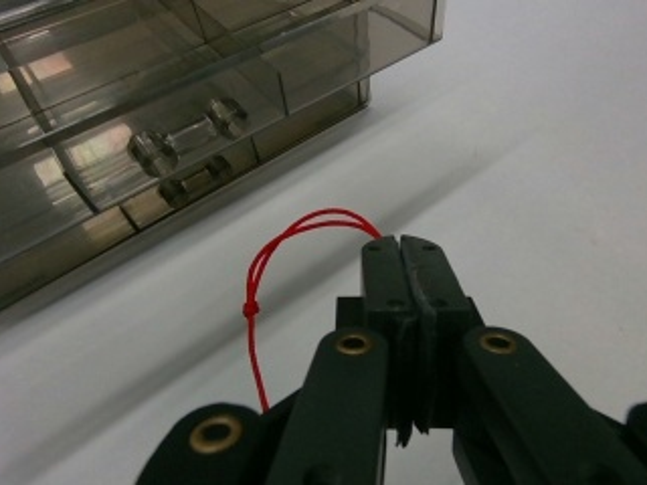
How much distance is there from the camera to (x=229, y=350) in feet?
0.628

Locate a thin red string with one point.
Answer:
(257, 269)

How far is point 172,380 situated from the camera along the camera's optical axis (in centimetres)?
18.6

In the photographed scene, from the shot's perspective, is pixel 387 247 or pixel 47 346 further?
pixel 47 346

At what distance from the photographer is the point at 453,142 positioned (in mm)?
254

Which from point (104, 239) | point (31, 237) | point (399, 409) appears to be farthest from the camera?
point (104, 239)

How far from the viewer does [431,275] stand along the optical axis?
0.090 meters

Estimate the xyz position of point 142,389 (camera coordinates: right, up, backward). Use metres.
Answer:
(-0.074, -0.060, -0.186)

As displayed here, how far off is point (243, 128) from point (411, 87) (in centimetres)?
18.3

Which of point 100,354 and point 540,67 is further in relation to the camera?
point 540,67

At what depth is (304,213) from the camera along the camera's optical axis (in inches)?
9.22

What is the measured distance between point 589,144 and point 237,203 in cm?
20.3

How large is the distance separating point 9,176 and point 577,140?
0.866 feet

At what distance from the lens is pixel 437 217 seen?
0.727 feet

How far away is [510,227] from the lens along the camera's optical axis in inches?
8.37

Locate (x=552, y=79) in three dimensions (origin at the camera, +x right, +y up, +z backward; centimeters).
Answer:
(15.3, 10.9, -28.0)

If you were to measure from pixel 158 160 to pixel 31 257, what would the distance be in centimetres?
11.4

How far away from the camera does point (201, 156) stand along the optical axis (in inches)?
5.72
